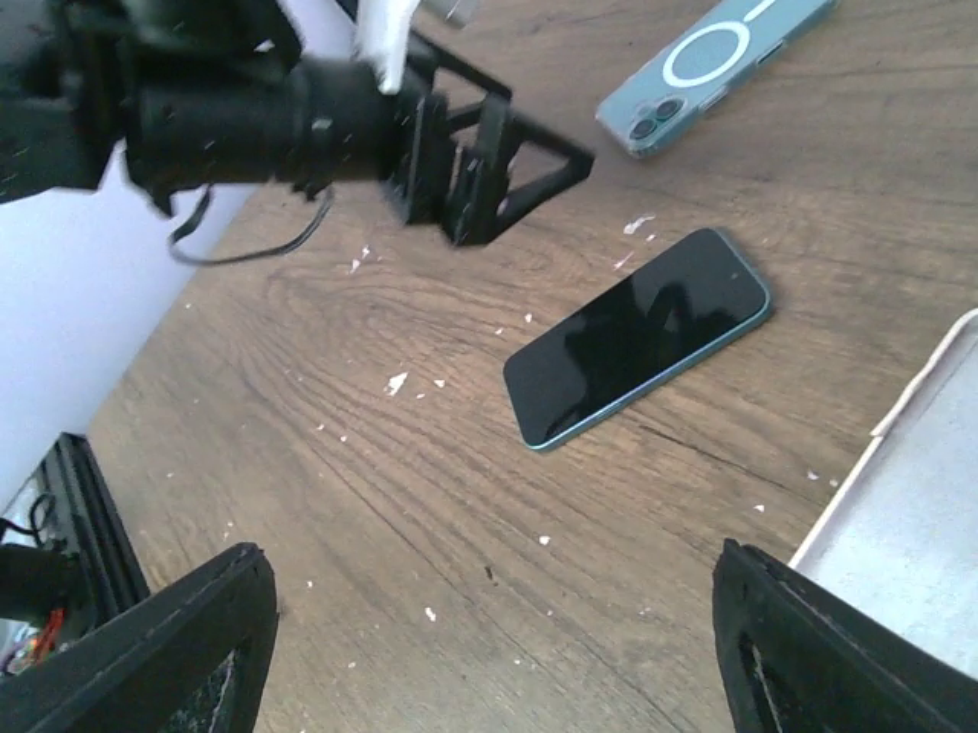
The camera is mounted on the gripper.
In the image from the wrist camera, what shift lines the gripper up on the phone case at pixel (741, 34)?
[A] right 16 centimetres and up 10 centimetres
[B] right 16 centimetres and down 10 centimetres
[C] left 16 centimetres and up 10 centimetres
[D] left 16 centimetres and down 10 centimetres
A
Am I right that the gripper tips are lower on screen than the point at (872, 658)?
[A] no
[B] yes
A
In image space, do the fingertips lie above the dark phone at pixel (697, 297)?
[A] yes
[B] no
B
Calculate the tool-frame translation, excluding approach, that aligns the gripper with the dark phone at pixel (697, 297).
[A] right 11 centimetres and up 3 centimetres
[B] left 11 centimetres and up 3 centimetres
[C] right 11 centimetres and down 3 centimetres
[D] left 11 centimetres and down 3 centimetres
C
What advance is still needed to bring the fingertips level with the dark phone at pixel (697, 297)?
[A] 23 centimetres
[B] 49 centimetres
A
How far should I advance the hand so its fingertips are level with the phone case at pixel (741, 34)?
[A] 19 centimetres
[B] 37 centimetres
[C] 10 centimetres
B
